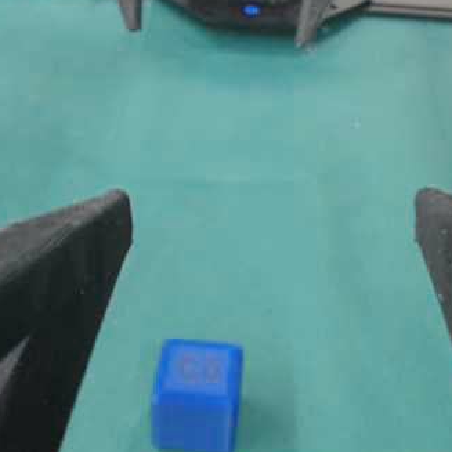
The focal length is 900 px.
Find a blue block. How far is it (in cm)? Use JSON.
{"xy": [198, 383], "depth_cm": 40.9}
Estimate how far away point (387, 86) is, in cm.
68.3
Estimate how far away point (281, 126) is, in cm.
63.3
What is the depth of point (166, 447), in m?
0.427
